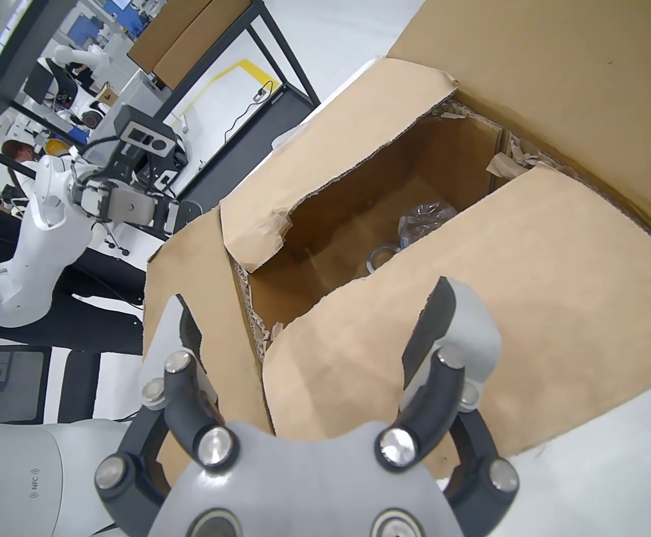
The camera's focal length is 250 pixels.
What's the range from the camera to point (335,40)?
Answer:
163.8 cm
distance camera point (435,208)
Answer:
27.2 cm
Work out how far point (335,40) is from point (435,208).
Answer:
207.2 cm
How far back from the lens is point (253,245)?
Answer:
23.7 cm
